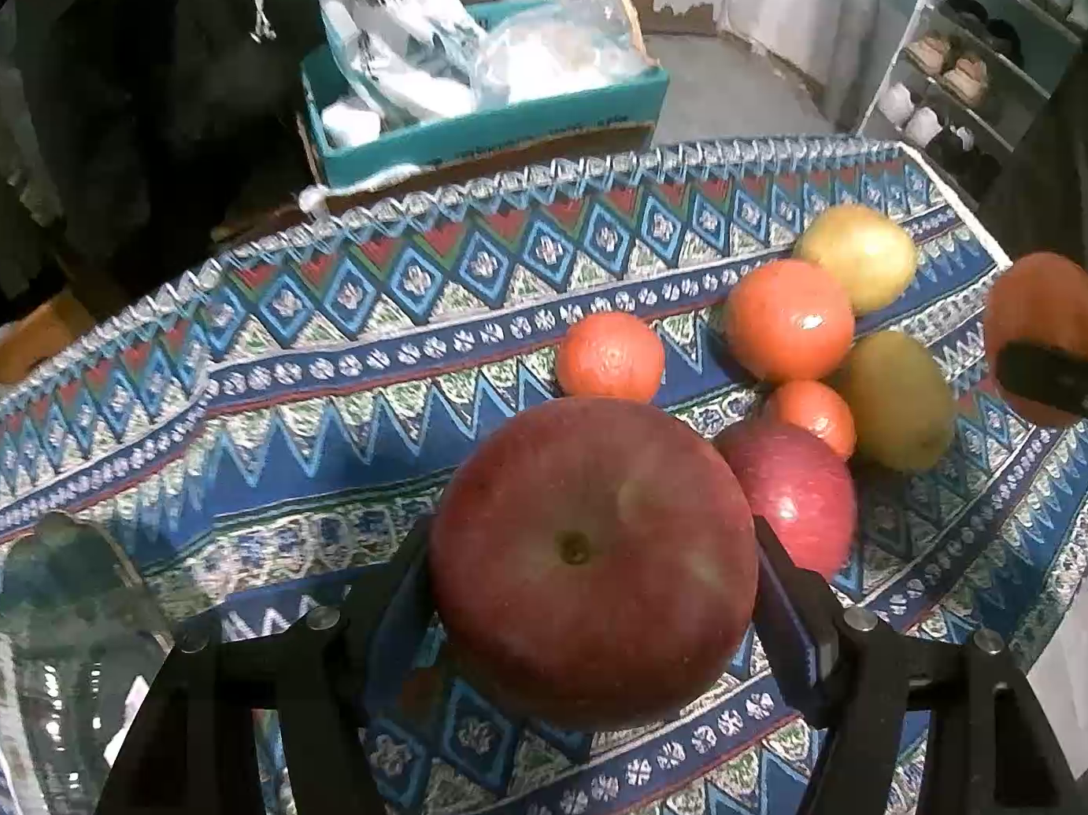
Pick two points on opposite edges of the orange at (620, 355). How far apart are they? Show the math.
Physical span ≈ 4.3 cm
Opposite edges: (558, 350), (663, 360)
Span in pixels = √((663 - 558)² + (360 - 350)²) = 105 px
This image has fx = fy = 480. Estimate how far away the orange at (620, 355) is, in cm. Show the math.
Depth = focal length · physical span / span in pixels = 480 · 4.3 / 105 = 19.7 cm
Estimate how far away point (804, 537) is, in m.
0.13
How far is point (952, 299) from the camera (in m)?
0.29
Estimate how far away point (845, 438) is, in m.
0.19
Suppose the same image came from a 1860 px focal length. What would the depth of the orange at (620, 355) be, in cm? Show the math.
Depth = focal length · physical span / span in pixels = 1860 · 4.3 / 105 = 76.2 cm
